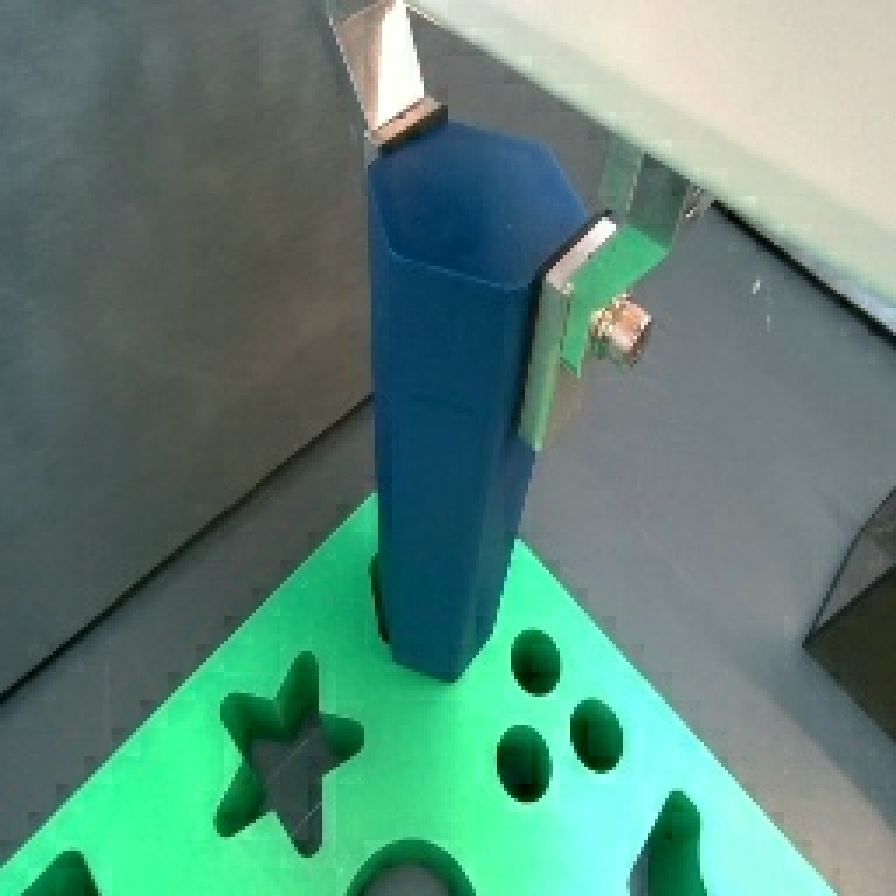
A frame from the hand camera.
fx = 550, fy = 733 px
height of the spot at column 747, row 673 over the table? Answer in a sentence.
Relative to the table, the height of the spot at column 747, row 673 is 0.0 cm.

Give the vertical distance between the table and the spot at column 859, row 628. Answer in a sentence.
The spot at column 859, row 628 is 3.4 cm above the table.

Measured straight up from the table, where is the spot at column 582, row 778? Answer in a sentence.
The spot at column 582, row 778 is 4.8 cm above the table.

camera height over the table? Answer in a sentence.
The camera is 26.9 cm above the table.

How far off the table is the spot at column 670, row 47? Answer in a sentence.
Measured up from the table, the spot at column 670, row 47 is at 23.8 cm.

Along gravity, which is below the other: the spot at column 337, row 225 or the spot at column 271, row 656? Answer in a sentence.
Of the spot at column 337, row 225 and the spot at column 271, row 656, the spot at column 271, row 656 is lower.

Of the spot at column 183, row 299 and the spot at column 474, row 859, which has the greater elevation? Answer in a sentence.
Of the spot at column 183, row 299 and the spot at column 474, row 859, the spot at column 183, row 299 is higher.

